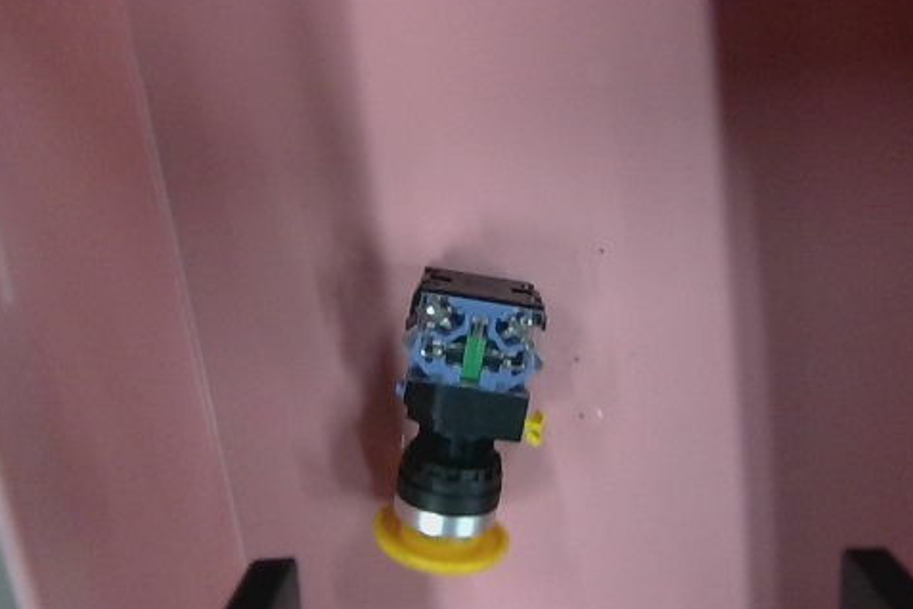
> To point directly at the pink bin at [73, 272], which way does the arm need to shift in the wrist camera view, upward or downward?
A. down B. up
B
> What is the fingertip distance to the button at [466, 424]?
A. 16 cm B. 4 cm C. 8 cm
C
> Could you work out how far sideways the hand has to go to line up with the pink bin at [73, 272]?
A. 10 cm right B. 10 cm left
B
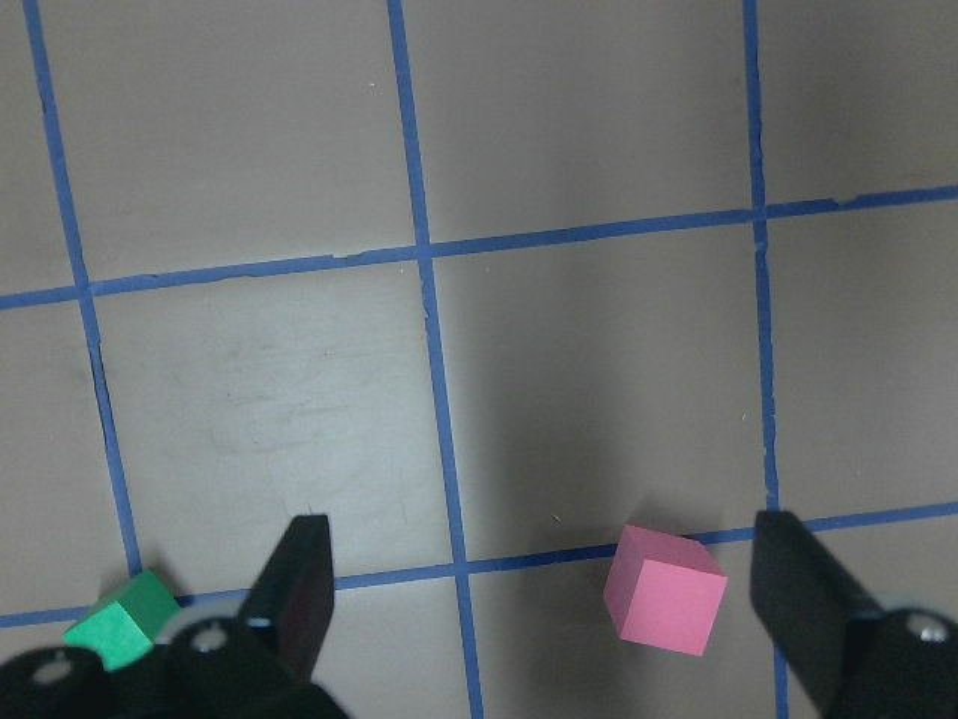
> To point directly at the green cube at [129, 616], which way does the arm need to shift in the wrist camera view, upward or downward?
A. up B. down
B
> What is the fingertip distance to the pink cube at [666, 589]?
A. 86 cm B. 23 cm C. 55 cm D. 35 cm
D
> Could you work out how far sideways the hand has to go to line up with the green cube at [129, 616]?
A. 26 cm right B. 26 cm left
B
